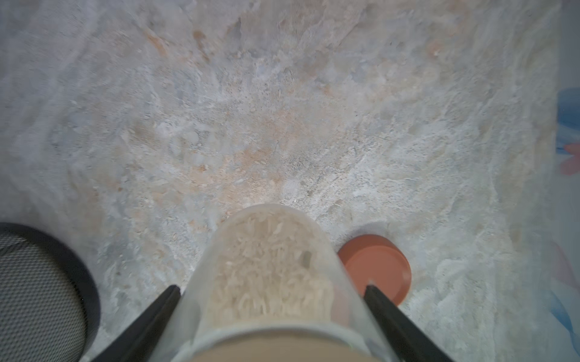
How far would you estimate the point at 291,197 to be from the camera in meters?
0.232

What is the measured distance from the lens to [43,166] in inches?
8.68

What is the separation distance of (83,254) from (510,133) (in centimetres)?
50.7

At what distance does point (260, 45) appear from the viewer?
0.211 metres

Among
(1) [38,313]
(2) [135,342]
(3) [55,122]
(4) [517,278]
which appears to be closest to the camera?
(2) [135,342]

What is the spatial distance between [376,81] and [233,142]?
0.550 ft

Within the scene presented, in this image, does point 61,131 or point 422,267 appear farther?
point 422,267

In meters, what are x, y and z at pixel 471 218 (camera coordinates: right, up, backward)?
(0.232, -0.041, -0.242)

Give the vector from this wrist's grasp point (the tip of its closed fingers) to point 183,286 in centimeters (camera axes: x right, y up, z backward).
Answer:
(-11.2, -6.6, -14.6)

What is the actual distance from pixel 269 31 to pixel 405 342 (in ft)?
0.810

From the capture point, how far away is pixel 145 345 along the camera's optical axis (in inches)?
2.62

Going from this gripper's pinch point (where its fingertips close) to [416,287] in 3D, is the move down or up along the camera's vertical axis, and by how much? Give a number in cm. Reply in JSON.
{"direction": "down", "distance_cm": 7.2}

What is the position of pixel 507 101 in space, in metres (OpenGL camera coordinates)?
(0.259, 0.084, -0.228)

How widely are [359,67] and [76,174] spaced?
32.7 centimetres

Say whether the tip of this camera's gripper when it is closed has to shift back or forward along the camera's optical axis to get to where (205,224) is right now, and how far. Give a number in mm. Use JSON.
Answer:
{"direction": "forward", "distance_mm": 138}

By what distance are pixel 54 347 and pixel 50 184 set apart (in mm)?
157

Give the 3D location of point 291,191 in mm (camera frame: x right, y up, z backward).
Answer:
(16, -11, -231)

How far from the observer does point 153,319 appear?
0.072 metres

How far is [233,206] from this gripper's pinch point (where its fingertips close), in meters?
0.147

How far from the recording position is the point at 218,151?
22.3cm

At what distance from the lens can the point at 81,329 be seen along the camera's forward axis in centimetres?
23.2

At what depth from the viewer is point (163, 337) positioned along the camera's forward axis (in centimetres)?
7.4

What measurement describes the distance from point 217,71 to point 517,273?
1.387 feet

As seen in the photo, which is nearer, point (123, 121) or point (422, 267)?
point (123, 121)

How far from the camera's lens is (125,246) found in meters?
0.235

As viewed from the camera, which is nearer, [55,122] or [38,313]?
[38,313]

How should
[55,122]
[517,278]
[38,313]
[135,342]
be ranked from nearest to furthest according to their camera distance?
[135,342] < [38,313] < [55,122] < [517,278]
